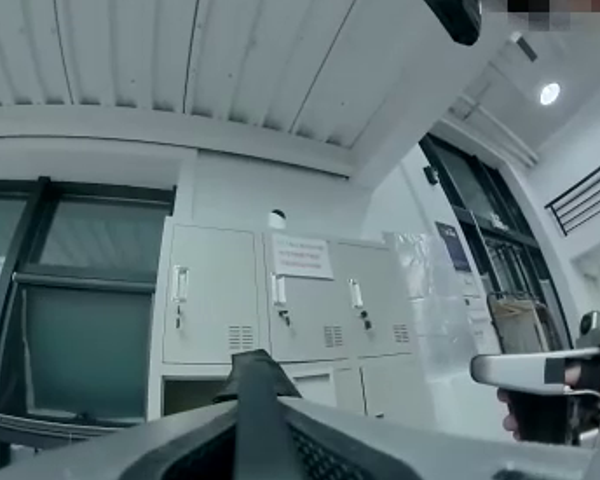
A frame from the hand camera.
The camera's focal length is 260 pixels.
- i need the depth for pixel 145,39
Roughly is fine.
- 109 cm
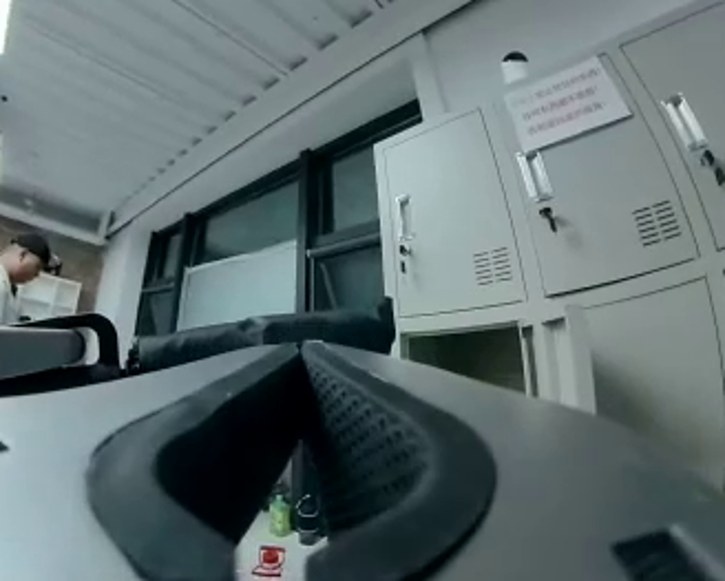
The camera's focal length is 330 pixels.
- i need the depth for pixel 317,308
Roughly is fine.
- 189 cm
